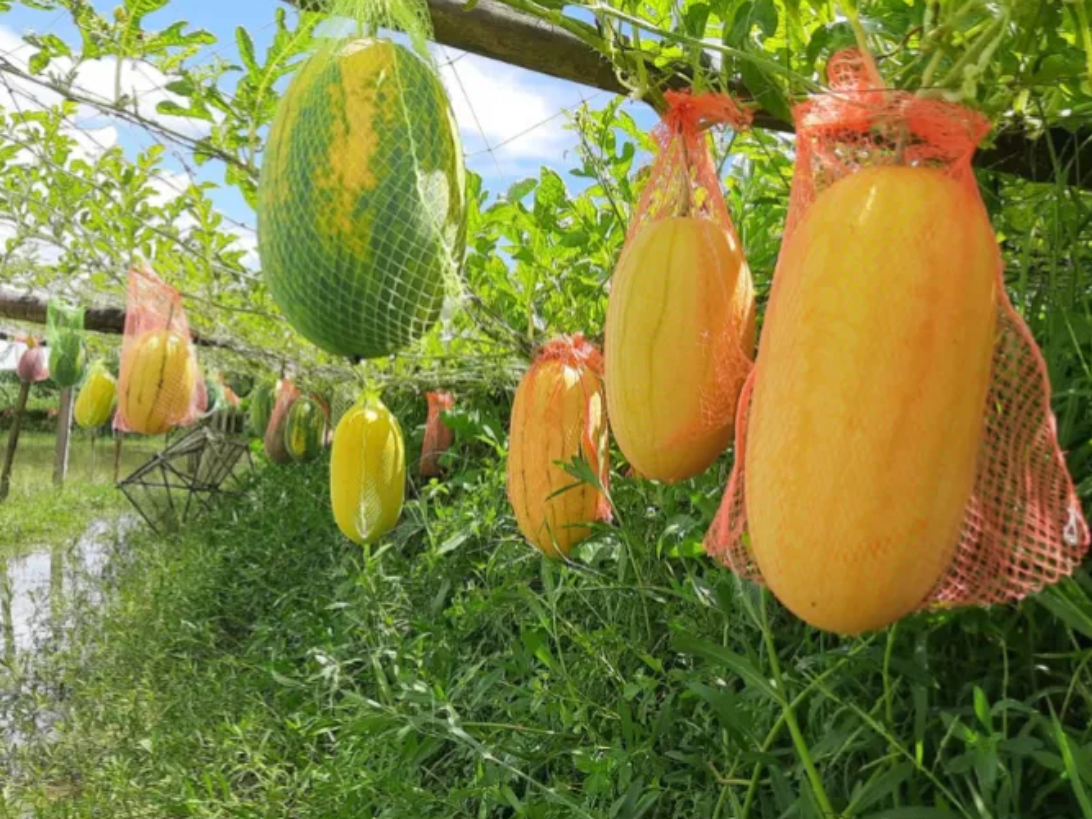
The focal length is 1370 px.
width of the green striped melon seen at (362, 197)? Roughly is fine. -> ~19cm.
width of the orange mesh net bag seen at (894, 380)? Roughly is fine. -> ~21cm.
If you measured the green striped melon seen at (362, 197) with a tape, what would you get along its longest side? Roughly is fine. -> ~29cm.
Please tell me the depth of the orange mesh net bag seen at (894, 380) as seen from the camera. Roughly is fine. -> ~91cm.
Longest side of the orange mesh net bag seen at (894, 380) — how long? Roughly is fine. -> ~39cm.
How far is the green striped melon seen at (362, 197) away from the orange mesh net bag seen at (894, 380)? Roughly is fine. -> ~57cm.
